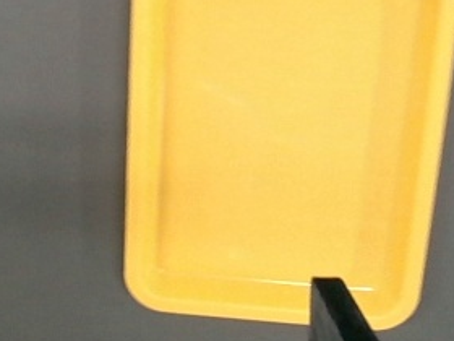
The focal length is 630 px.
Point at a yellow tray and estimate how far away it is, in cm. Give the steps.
Pixel: (292, 72)
Edges: (128, 128), (439, 145)
Size in the image = sqrt((439 - 128)^2 + (145 - 128)^2) = 311 px
Physical size ≈ 26.8 cm
Depth = focal length * physical size / size in the image = 630 * 26.8 / 311 = 54.3 cm
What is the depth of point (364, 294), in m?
0.59
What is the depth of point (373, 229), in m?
0.58
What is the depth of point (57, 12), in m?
0.57
